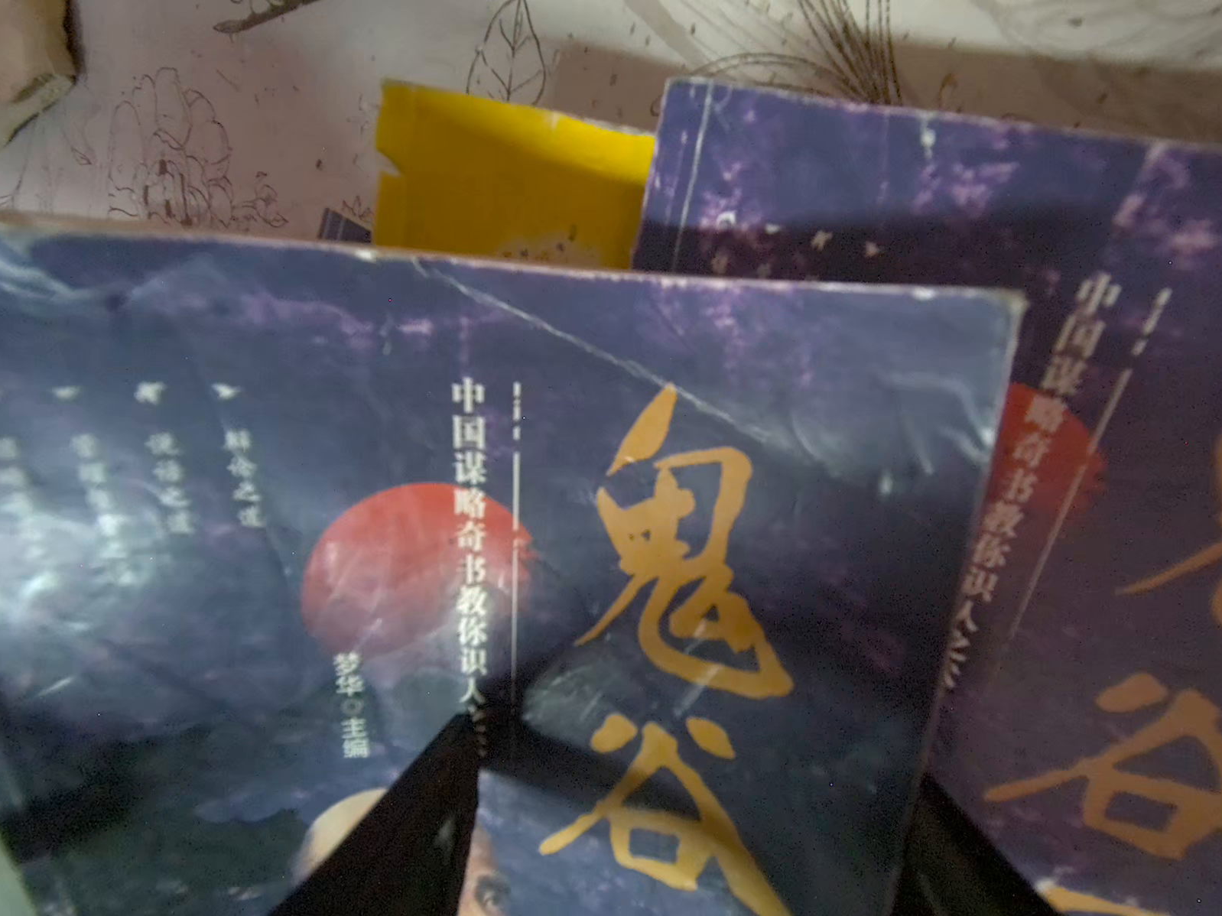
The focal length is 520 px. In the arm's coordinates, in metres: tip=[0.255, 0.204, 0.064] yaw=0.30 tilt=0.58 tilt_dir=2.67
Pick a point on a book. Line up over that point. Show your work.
Book: pixel (1167, 750)
Spot straight below the gripper: (650, 742)
Gap right in the image ~ 0.079 m
Gap up in the image ~ 0.006 m
Image right, in the arm's axes = (cos(yaw), sin(yaw)) = (cos(0.30), sin(0.30)) = (0.955, 0.296)
Image up, in the arm's axes = (-sin(yaw), cos(yaw)) = (-0.296, 0.955)
Move = gap right * image right + gap up * image up = 0.079 * (0.955, 0.296) + 0.006 * (-0.296, 0.955) = (0.074, 0.029) m
Goal = tip + move = (0.255, 0.204) + (0.074, 0.029) = (0.329, 0.233) m
Length of the move = sqrt(0.074**2 + 0.029**2) = 0.079 m
Lined up to begin with (within 0.02 m)? 0.079 >= 0.02, so no
